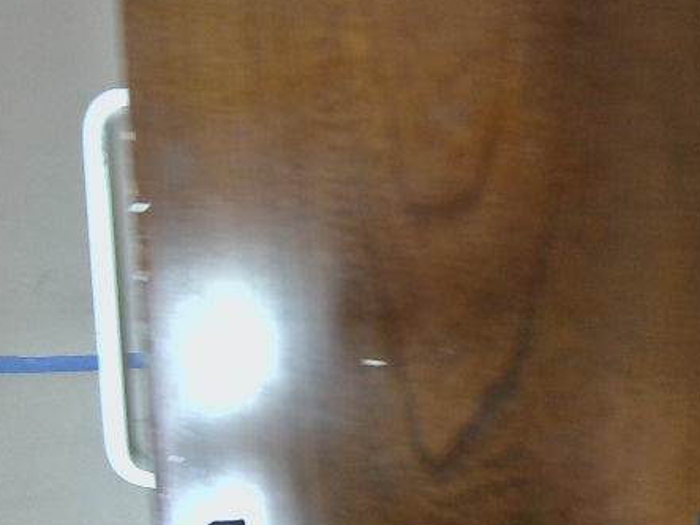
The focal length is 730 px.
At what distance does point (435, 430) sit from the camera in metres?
0.255

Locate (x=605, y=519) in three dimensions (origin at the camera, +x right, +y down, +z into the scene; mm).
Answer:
(91, 92, 255)

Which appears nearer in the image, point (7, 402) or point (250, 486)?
point (250, 486)

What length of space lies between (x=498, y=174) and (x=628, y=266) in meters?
0.055

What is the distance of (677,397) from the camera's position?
25.0cm

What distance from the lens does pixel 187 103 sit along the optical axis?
25.0 cm

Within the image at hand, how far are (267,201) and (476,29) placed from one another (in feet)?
0.298

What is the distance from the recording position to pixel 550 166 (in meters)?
0.246

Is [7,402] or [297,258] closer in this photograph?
[297,258]

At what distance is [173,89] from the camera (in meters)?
0.250

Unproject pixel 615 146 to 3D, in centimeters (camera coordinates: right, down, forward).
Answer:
(9.1, -4.0, 24.4)

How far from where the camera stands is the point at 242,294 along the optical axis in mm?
254

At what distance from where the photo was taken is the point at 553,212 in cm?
24.7

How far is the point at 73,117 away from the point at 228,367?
276mm

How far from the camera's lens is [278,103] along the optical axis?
249mm

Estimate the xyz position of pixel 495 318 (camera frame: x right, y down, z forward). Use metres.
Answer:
(0.050, 0.019, 0.251)

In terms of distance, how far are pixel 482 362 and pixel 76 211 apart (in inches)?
12.36

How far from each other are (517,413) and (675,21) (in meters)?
0.145

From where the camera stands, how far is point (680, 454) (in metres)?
0.251
